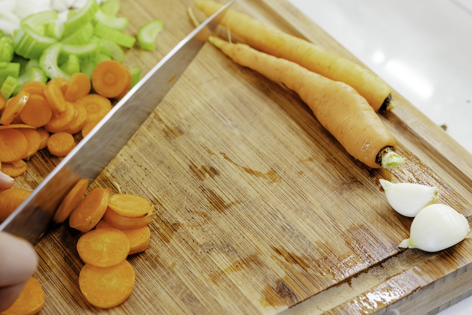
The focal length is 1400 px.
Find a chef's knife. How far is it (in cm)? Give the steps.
Position in the image: (106, 137)
Edge pixels: (16, 236), (230, 2)
Size in pixels = √((230 - 16)² + (236 - 2)²) = 317 px
Real size ≈ 16.9 cm
Distance from the camera = focal length × real size / size in pixels = 1400 × 16.9 / 317 = 74.6 cm
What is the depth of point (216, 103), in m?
0.81
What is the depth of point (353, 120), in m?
0.77
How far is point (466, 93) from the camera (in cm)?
84.2
